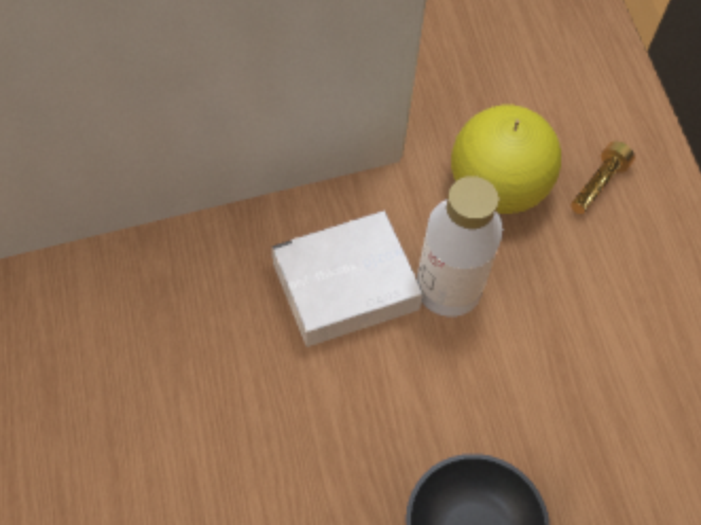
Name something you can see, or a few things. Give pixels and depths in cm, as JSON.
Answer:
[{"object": "bowl", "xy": [477, 523], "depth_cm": 64.7}, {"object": "box", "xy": [346, 278], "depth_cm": 70.4}, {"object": "bolt", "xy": [610, 166], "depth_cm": 76.8}]

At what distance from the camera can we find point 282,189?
0.77 meters

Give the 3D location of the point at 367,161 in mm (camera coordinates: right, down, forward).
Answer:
(12, -74, 770)

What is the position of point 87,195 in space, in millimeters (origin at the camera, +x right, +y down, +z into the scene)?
(-179, -46, 698)

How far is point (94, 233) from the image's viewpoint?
74.0cm

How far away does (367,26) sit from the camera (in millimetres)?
639

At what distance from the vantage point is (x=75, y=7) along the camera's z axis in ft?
1.81

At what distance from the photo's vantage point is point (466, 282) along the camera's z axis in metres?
0.68

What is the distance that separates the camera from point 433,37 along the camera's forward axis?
2.766ft

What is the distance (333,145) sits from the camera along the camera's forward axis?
73.7cm

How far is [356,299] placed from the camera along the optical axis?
2.284 ft
